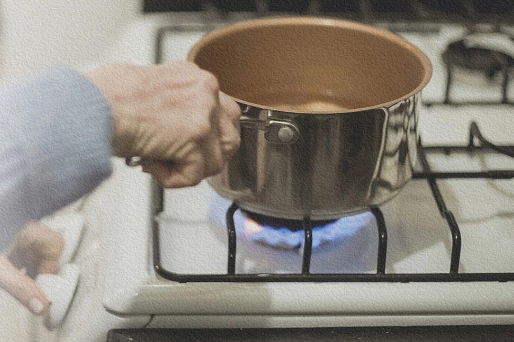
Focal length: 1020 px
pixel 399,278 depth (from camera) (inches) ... 27.4
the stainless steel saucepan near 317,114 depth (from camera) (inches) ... 26.0
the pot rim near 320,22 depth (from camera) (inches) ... 32.3
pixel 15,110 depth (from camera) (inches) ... 24.1
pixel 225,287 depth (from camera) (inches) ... 27.2
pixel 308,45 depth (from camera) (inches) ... 33.0
